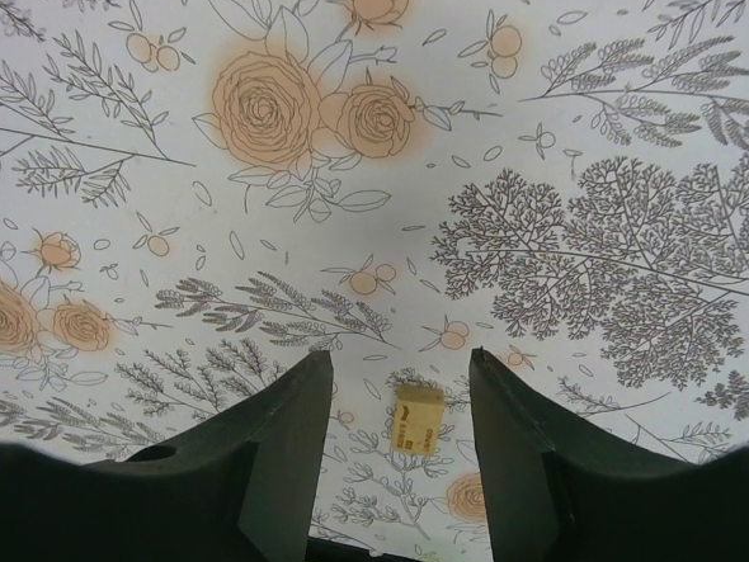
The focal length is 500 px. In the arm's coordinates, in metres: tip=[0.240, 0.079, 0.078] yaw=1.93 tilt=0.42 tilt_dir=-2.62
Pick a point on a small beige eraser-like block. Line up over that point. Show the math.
Small beige eraser-like block: at (419, 405)
Going straight down, the gripper lands at: (413, 269)
Offset right in the image ~ 0.004 m
Offset up in the image ~ -0.063 m
Image right, in the arm's axes = (cos(yaw), sin(yaw)) = (cos(1.93), sin(1.93)) = (-0.352, 0.936)
Image up, in the arm's axes = (-sin(yaw), cos(yaw)) = (-0.936, -0.352)
Move = offset right * image right + offset up * image up = 0.004 * (-0.352, 0.936) + (-0.063) * (-0.936, -0.352) = (0.058, 0.026) m
Goal = tip + move = (0.240, 0.079) + (0.058, 0.026) = (0.298, 0.105) m
Length of the move = sqrt(0.058**2 + 0.026**2) = 0.064 m
Lined up before the move (within 0.02 m)? 0.064 >= 0.02, so no
